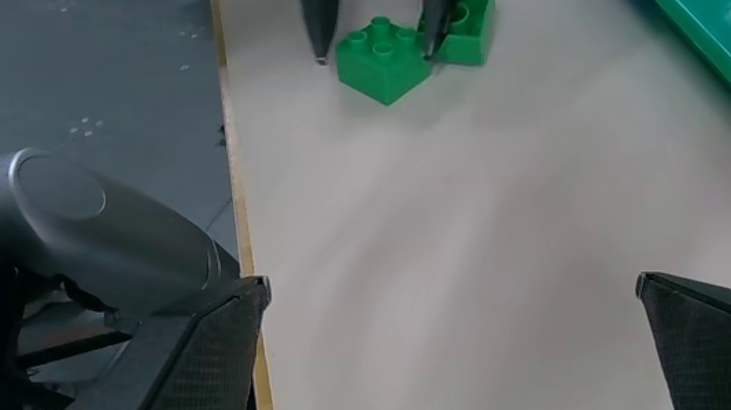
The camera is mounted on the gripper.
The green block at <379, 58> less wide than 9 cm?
yes

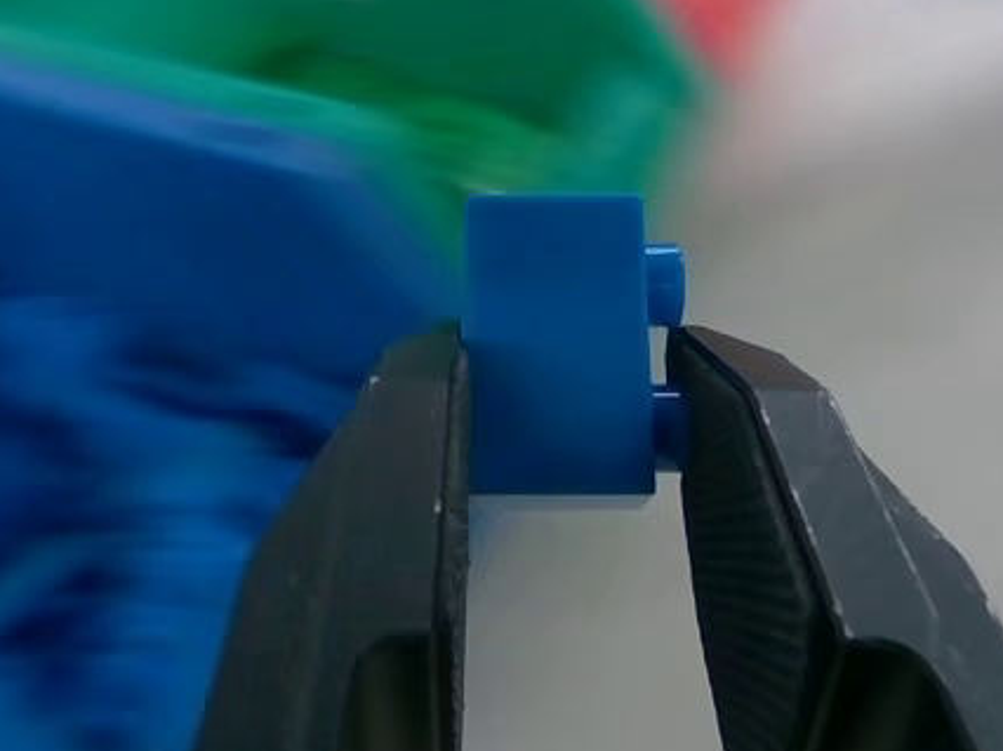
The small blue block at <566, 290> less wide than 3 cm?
yes

